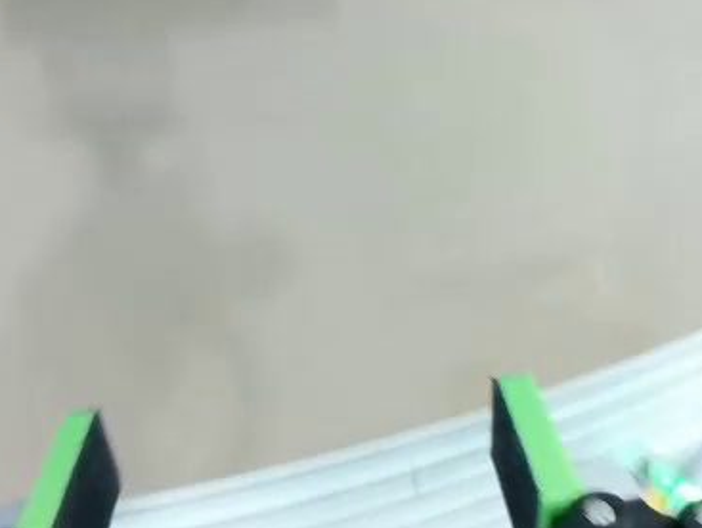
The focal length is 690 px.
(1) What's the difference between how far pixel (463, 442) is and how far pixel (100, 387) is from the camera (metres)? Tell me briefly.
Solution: 0.255 m behind.
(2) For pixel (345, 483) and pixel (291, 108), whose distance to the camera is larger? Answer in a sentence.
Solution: Pixel (345, 483) is the farther one.
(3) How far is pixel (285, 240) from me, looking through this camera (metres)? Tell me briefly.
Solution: Looks like 0.450 m.
